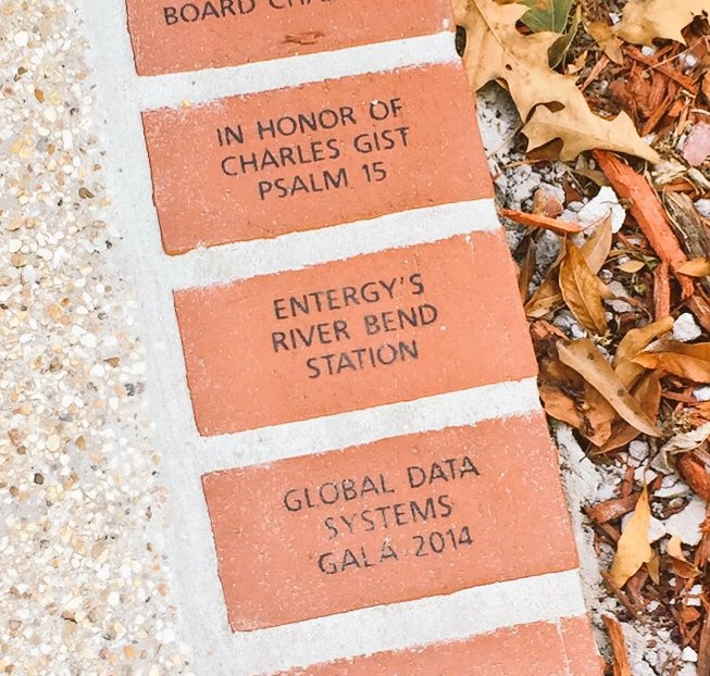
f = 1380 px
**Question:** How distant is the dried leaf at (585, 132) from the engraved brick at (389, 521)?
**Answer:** 27.3 cm

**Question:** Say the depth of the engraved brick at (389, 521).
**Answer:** 77.1 cm

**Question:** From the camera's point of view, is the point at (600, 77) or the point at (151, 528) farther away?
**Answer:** The point at (600, 77)

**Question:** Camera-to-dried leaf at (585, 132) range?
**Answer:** 85.3 cm

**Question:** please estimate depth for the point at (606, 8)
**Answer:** 88.5 cm

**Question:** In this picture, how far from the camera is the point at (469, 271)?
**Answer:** 77.6 cm

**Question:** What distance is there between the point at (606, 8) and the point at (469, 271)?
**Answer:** 22.7 cm

